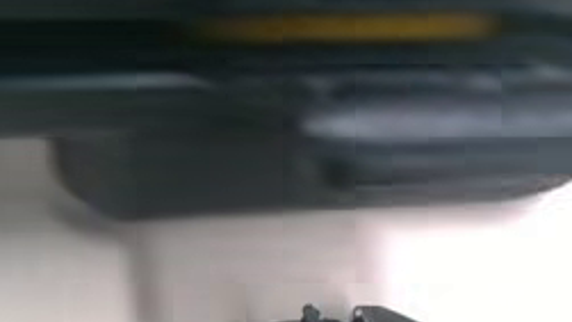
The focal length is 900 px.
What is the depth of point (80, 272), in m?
0.101
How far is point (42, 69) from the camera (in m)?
0.066
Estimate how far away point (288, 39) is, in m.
0.070
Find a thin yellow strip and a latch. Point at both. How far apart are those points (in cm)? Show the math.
Thin yellow strip: pixel (338, 26), depth ≈ 6.9 cm
Latch: pixel (475, 122), depth ≈ 7.5 cm
Gap in the image plane ≈ 1.4 cm
Depth gap = 7.5 - 6.9 = 0.6 cm
Straight-line distance = sqrt(gap in the image plane^2 + depth gap^2) = sqrt(1.4^2 + 0.6^2) = 1.5 cm
